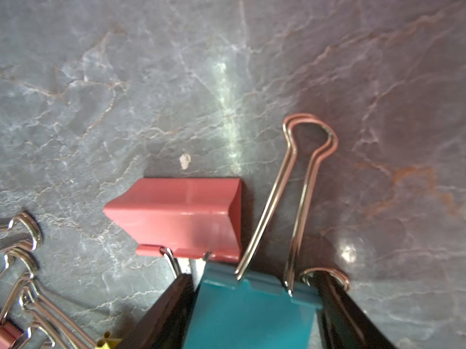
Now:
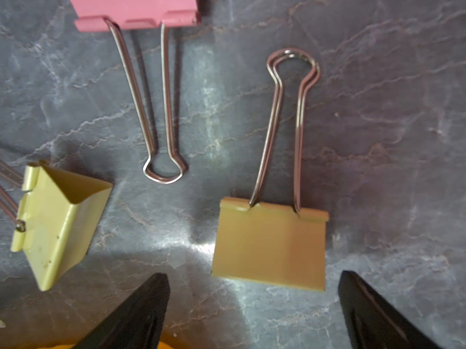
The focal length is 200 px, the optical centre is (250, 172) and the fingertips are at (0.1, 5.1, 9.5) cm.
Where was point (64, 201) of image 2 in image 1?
out of view
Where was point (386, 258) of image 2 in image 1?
out of view
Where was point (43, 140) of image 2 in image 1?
[103, 301]
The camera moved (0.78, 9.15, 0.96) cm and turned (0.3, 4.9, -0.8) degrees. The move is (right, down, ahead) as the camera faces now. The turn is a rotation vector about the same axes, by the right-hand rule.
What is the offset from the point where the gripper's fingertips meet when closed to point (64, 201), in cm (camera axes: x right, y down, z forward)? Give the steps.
Match in image 1: out of view, so can't triangulate
Estimated depth: about 9.0 cm
Right of the camera = (x - centre x) * depth / focal length = (64 - 250) * 9.0 / 200 = -8.4 cm
Down from the camera = (y - centre y) * depth / focal length = (201 - 172) * 9.0 / 200 = 1.3 cm
From the fingertips = (right, down, depth) - fingertips = (-8.4, 1.3, 9.0) - (0.1, 5.1, 9.5) = (-8.5, -3.8, -0.5) cm
Between the fingers? no
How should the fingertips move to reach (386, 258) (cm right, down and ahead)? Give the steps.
Match in image 1: out of view, so can't triangulate
Estimated depth: about 10.8 cm
Right of the camera: about 7.4 cm
Down from the camera: about 4.4 cm
From the fingertips = (right, down, depth) - fingertips = (7.4, 4.4, 10.8) - (0.1, 5.1, 9.5) = (7.3, -0.7, 1.3) cm
Between the fingers? no
